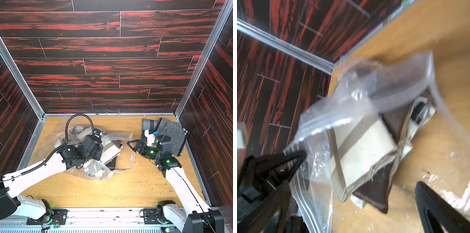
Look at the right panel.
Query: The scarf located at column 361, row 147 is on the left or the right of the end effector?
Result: Right.
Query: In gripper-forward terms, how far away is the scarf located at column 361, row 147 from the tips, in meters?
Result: 0.150 m.
